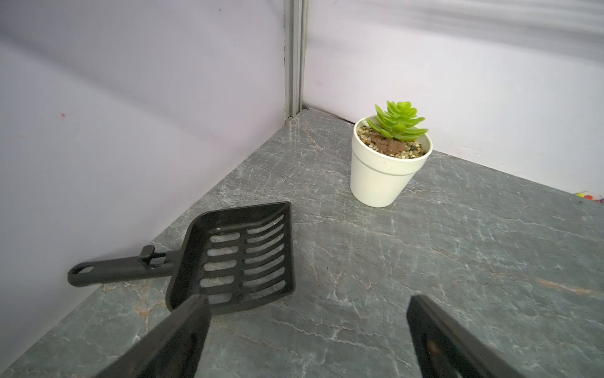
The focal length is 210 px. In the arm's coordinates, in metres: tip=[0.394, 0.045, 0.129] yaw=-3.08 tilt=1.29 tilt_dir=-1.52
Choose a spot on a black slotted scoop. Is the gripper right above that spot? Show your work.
Black slotted scoop: pixel (235, 258)
Where the gripper would land: (295, 363)
Offset right in the image ~ -0.069 m
Offset up in the image ~ 0.084 m
Image right, in the arm's axes = (cos(yaw), sin(yaw)) = (cos(-3.08), sin(-3.08)) = (-0.998, -0.062)
Image up, in the arm's axes = (-sin(yaw), cos(yaw)) = (0.062, -0.998)
Move = offset right * image right + offset up * image up = -0.069 * (-0.998, -0.062) + 0.084 * (0.062, -0.998) = (0.074, -0.080) m
Target = tip + move = (0.394, 0.045) + (0.074, -0.080) = (0.468, -0.035) m
Length of the move = sqrt(0.074**2 + (-0.080)**2) = 0.109 m
Lined up (within 0.02 m)? 0.109 >= 0.02, so no
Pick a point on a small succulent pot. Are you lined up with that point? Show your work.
Small succulent pot: pixel (386, 167)
Where the gripper would land: (295, 363)
Offset right in the image ~ 0.096 m
Offset up in the image ~ 0.155 m
Image right, in the arm's axes = (cos(yaw), sin(yaw)) = (cos(-3.08), sin(-3.08)) = (-0.998, -0.062)
Image up, in the arm's axes = (-sin(yaw), cos(yaw)) = (0.062, -0.998)
Move = offset right * image right + offset up * image up = 0.096 * (-0.998, -0.062) + 0.155 * (0.062, -0.998) = (-0.086, -0.161) m
Target = tip + move = (0.394, 0.045) + (-0.086, -0.161) = (0.308, -0.116) m
Length of the move = sqrt((-0.086)**2 + (-0.161)**2) = 0.183 m
Lined up (within 0.02 m)? 0.183 >= 0.02, so no
